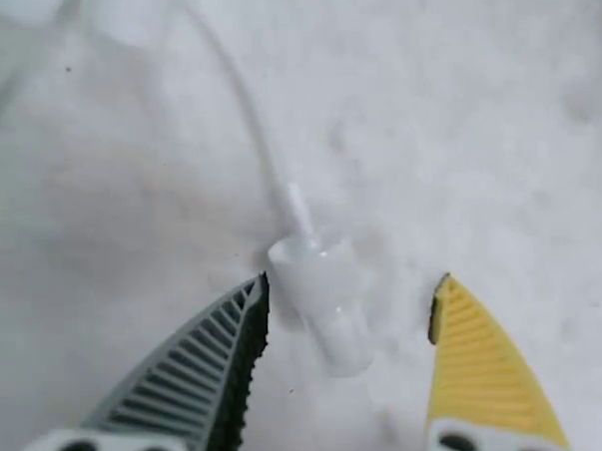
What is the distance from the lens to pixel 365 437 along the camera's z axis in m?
0.17

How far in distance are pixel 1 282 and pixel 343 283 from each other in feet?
0.35

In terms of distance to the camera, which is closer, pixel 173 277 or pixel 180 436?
pixel 180 436

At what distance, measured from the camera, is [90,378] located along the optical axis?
0.16 metres

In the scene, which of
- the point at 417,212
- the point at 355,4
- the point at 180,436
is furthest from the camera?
the point at 417,212

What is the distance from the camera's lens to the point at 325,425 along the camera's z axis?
0.549 feet

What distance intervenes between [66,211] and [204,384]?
7.5 cm

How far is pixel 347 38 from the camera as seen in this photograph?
0.12m

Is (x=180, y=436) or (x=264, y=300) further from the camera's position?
(x=264, y=300)

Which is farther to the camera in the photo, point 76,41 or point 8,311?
point 8,311

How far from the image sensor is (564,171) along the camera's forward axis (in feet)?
0.43

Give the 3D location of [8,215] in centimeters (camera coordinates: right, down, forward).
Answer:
(-8.6, -0.3, 13.4)

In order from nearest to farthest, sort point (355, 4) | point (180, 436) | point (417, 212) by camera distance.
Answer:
point (180, 436)
point (355, 4)
point (417, 212)

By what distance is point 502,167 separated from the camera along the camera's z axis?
129 mm

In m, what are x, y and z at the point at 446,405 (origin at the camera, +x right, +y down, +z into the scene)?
(0.028, 0.034, 0.086)

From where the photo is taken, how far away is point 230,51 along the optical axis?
0.12 metres

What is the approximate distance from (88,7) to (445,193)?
0.351ft

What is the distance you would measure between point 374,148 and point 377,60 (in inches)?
0.91

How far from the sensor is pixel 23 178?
0.425ft

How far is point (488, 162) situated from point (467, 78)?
2.5cm

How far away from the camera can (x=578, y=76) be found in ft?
0.39

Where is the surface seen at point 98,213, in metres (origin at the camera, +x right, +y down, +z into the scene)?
(-0.060, -0.004, 0.134)
